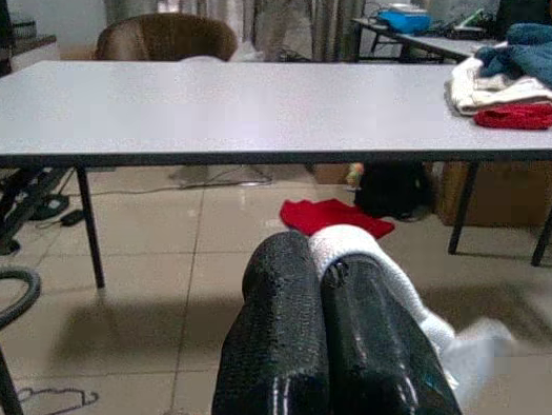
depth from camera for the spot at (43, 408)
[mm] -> 954 millimeters
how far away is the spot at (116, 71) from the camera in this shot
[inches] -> 37.5 inches
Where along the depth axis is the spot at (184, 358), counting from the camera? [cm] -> 108.7 centimeters
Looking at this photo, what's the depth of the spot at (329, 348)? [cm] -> 6.5 centimeters
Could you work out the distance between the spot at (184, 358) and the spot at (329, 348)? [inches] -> 43.8 inches
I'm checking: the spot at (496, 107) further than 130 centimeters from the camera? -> no
